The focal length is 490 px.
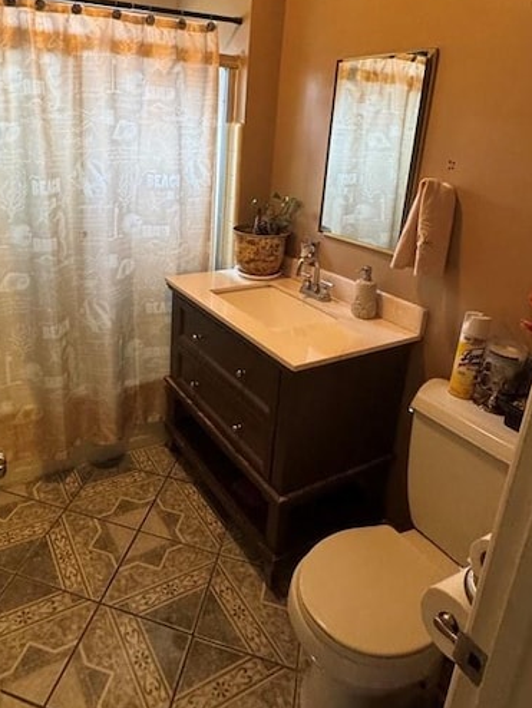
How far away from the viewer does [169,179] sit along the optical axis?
1979 mm

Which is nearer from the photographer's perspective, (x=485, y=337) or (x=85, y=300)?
(x=485, y=337)

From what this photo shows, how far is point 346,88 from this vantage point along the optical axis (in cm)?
174

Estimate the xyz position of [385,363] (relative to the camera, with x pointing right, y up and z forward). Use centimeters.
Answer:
(38, -1, 173)

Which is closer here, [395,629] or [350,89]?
[395,629]

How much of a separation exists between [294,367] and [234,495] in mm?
795

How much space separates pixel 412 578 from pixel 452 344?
26.6 inches

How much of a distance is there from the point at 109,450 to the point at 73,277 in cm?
89

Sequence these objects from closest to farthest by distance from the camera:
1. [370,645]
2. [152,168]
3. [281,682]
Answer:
[370,645] → [281,682] → [152,168]

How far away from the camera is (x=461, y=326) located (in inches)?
63.9

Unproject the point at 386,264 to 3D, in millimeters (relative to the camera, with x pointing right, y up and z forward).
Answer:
(426, 342, 1819)

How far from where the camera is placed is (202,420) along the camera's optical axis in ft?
6.65

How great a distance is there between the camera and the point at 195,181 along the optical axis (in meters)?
2.05

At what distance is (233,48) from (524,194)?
1335mm

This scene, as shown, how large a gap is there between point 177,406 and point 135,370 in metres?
0.25

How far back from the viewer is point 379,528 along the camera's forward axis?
1614 mm

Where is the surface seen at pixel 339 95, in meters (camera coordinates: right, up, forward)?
(0.28, 0.99, 1.78)

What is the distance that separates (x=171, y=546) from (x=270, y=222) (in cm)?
136

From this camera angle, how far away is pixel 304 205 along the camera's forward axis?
6.79 feet

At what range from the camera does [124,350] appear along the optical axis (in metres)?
2.20

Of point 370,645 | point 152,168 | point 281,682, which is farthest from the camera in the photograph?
point 152,168

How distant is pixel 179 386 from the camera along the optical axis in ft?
7.18
